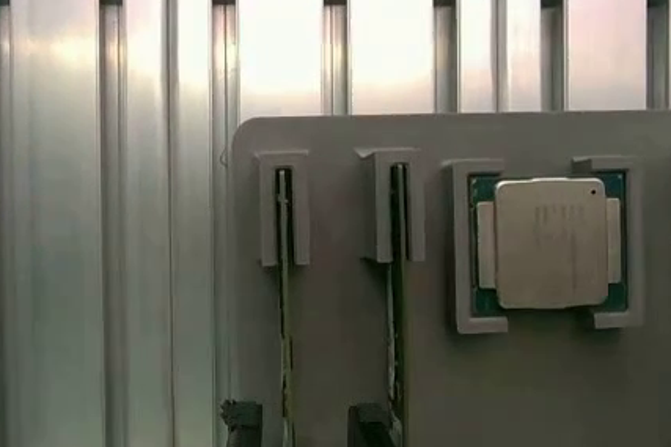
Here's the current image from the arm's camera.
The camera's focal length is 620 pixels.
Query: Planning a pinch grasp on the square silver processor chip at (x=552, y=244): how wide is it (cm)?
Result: About 3.8 centimetres
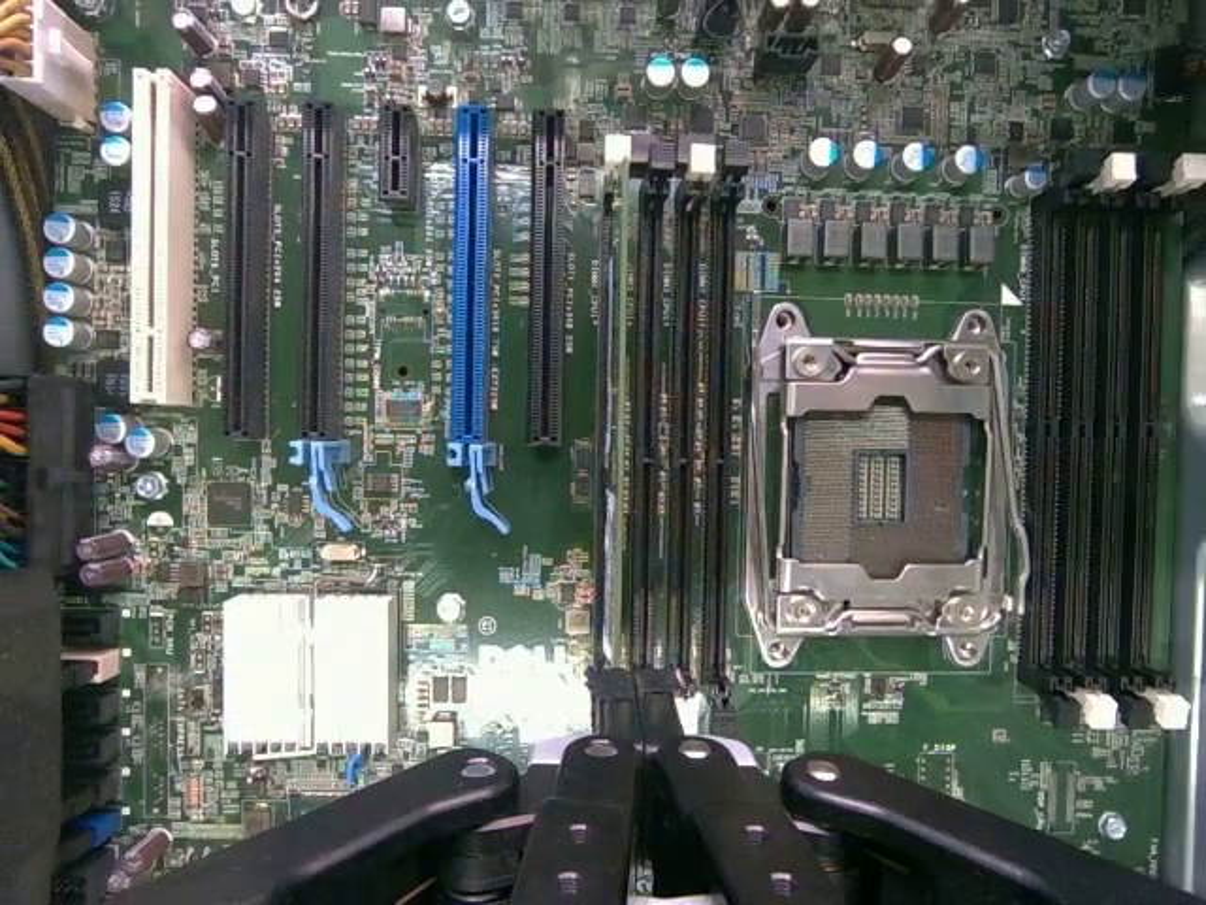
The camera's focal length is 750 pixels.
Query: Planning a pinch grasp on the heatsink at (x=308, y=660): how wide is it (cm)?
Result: About 4.5 centimetres
